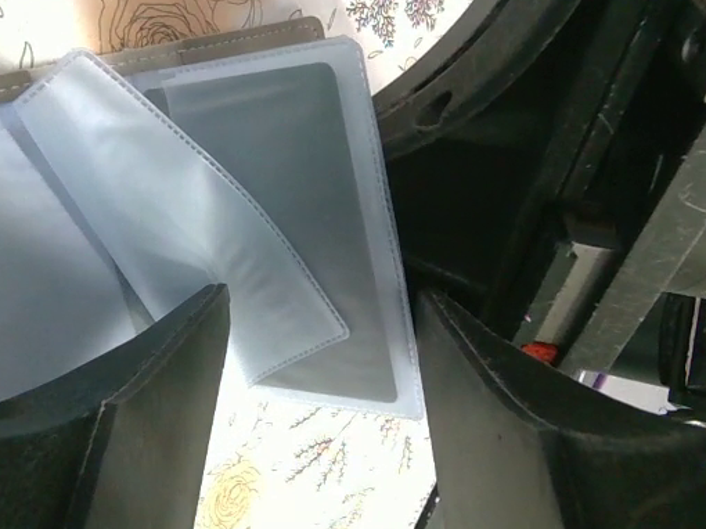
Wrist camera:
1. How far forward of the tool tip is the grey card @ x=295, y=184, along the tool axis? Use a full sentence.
In the gripper's forward direction, the gap from the tips to the grey card @ x=295, y=184 measures 8 millimeters.
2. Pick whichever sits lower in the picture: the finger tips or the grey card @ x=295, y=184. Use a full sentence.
The finger tips are lower in the picture.
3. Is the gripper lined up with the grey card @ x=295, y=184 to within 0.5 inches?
Nope.
